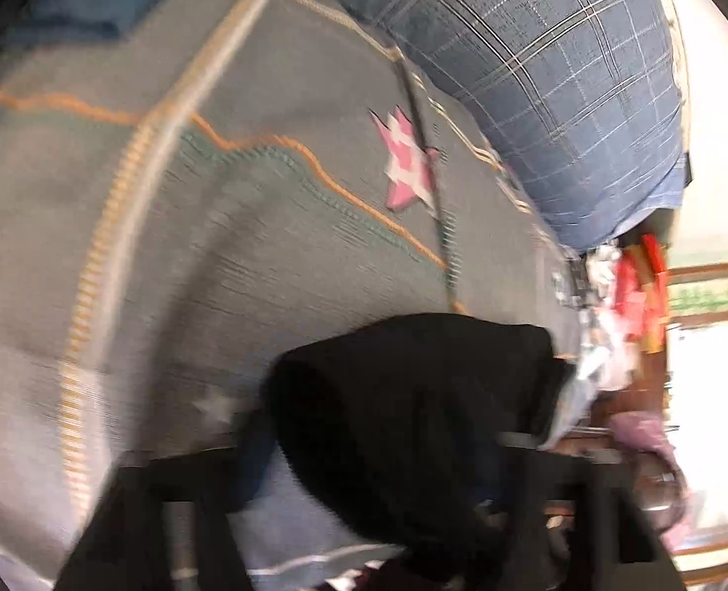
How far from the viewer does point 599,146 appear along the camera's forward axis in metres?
0.35

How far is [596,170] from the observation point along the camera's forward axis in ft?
1.28

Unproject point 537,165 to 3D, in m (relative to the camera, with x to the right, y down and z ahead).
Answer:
(0.288, -0.218, 0.419)

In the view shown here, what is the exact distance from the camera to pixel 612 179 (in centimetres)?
40.1

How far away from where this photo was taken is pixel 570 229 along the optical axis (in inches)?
21.91

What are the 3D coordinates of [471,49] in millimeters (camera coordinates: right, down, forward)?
(126, -291, 257)

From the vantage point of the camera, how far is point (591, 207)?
480 mm

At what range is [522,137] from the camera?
371mm

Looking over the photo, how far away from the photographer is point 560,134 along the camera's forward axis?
0.35 metres

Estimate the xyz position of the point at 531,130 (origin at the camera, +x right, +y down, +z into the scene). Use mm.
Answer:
(247, -246, 356)

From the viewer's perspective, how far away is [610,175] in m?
0.39

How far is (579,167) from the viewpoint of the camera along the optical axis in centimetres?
39.6
